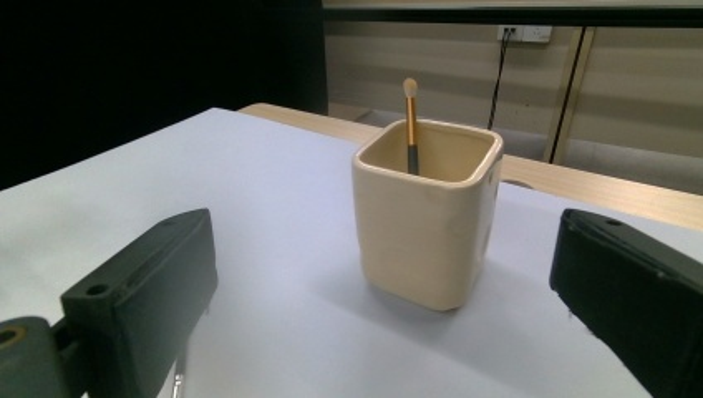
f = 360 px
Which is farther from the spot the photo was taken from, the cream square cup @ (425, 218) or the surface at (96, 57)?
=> surface at (96, 57)
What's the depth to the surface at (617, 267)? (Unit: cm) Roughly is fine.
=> 7
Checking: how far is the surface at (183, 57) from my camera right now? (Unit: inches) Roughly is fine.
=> 39
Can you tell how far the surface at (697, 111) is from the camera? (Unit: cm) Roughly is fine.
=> 108
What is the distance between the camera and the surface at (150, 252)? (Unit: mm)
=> 69
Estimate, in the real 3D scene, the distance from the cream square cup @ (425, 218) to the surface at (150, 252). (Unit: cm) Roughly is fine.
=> 16
